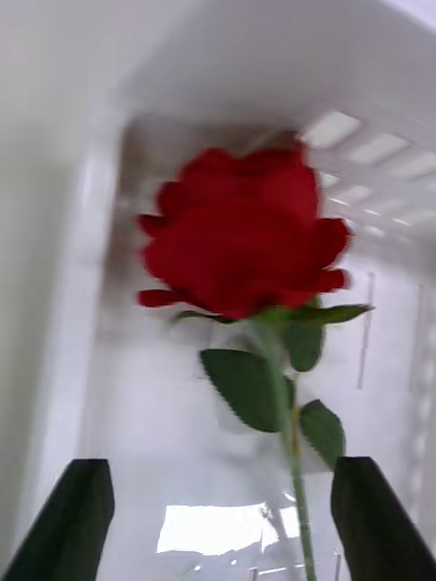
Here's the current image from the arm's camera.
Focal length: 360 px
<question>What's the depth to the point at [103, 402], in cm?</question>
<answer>17.8cm</answer>
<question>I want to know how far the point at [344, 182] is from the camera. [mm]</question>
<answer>179mm</answer>
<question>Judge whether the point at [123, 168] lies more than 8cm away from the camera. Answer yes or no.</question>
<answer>Yes</answer>
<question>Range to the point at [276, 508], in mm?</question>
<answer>208mm</answer>
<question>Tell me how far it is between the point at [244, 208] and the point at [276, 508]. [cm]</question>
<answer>18.0cm</answer>
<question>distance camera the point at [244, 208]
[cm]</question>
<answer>12.2cm</answer>
